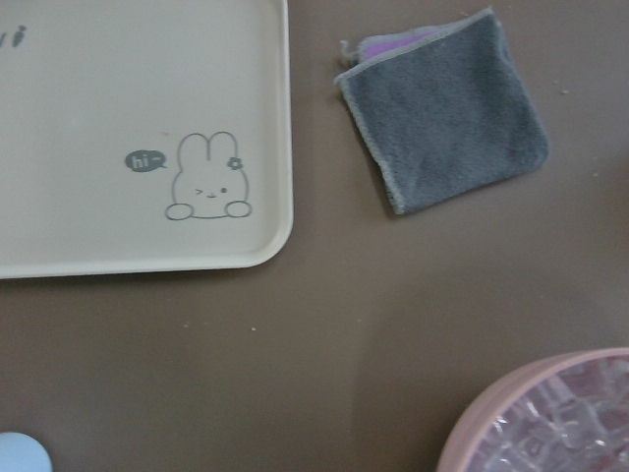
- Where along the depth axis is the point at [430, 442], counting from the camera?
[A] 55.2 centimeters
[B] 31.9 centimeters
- B
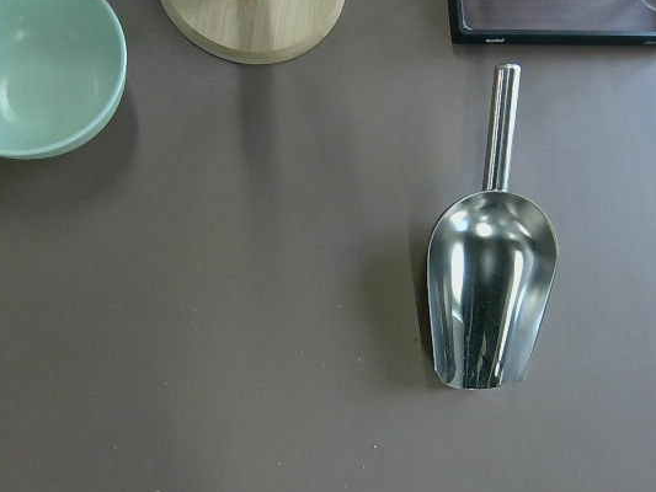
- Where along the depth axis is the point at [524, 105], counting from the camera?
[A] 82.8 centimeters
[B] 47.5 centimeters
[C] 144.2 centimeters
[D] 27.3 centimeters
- B
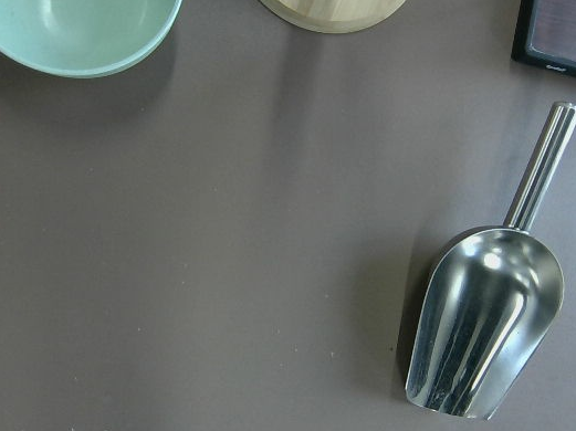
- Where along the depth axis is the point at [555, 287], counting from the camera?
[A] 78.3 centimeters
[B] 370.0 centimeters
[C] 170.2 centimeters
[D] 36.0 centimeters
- D
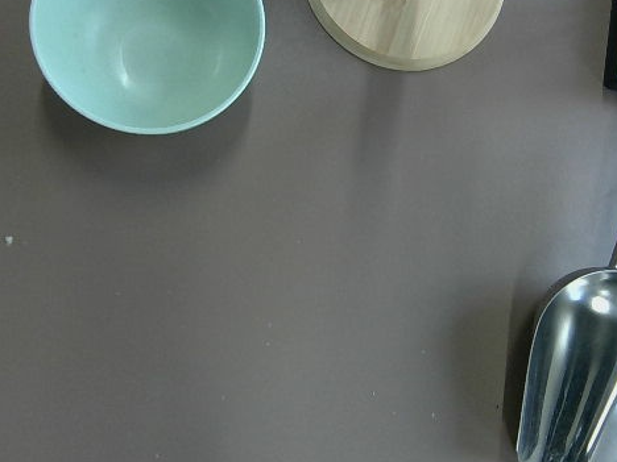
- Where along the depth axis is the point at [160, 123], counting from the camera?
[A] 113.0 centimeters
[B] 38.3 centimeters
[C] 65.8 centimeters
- B
